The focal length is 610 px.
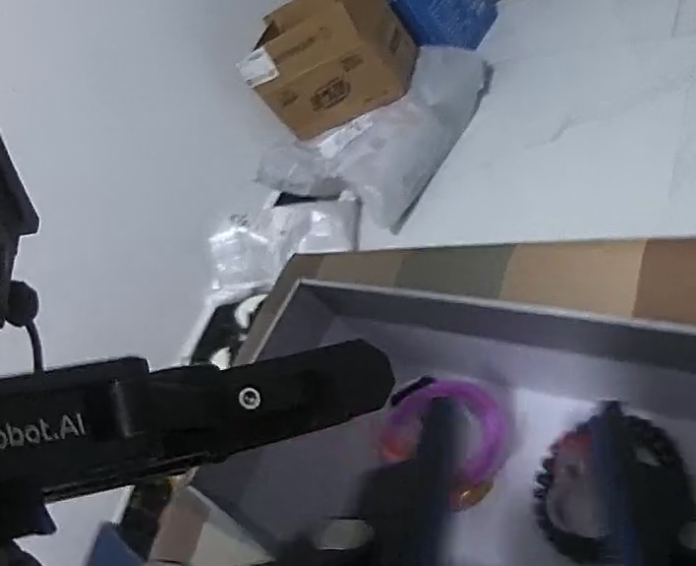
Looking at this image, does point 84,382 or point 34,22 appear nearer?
point 84,382

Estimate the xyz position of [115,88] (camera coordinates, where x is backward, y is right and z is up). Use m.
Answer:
(-1.002, -0.438, 0.332)

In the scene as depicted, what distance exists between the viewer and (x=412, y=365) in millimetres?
248

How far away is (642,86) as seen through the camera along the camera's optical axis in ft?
2.91

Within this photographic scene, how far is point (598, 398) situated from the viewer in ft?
0.61

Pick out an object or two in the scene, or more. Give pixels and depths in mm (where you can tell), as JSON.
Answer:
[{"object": "box", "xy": [611, 327], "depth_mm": 148}, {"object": "pink bangle", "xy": [483, 405]}]

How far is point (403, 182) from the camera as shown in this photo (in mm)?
1032

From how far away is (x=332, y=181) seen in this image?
1118mm

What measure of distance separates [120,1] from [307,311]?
0.99m

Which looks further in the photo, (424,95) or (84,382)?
(424,95)

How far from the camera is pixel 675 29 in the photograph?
3.014 ft

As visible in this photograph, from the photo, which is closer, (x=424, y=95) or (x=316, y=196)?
(x=424, y=95)

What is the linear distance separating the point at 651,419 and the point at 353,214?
3.199 feet

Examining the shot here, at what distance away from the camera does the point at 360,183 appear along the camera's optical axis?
1.03 meters

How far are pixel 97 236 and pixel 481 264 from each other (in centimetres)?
88.5

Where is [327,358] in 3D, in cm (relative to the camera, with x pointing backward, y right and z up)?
(-14.4, -0.5, -1.8)

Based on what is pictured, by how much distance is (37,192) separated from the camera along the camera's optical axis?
0.92 m

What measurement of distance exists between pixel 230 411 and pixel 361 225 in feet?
3.31
